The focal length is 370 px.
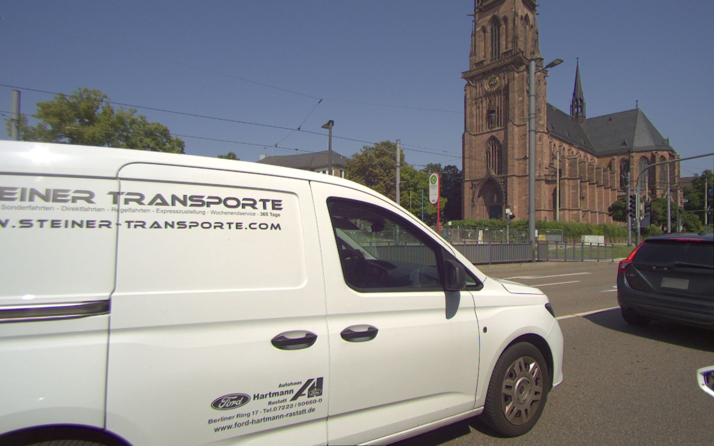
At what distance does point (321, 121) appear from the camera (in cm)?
206

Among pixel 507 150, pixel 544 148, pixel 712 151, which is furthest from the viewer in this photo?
pixel 544 148

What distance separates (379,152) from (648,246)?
67828mm

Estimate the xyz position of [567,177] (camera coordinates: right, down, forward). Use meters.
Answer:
(39.65, -8.80, 69.89)

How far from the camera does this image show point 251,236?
1.72m

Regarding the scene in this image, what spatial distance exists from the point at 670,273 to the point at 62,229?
655 centimetres

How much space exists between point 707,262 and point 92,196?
6407mm

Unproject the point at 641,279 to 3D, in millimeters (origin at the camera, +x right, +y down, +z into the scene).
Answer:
(4006, 735, 5210)

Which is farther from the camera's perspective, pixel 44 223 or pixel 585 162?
pixel 585 162

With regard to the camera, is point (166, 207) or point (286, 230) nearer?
point (166, 207)

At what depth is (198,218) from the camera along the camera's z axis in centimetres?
163

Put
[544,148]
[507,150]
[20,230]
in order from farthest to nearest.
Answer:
[544,148] → [507,150] → [20,230]

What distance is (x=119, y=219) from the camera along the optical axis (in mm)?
1495

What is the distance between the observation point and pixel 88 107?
155 centimetres

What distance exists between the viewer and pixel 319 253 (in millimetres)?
3130

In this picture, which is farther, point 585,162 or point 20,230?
point 585,162

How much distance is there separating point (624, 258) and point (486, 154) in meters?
72.1

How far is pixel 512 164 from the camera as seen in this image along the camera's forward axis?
66.4m

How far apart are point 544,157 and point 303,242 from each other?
81151 millimetres

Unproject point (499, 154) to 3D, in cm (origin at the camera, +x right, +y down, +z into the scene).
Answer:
(2661, -1305, 6961)

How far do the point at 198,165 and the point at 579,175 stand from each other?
84929 mm

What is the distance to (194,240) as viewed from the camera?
1.58m

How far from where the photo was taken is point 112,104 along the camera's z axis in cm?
159
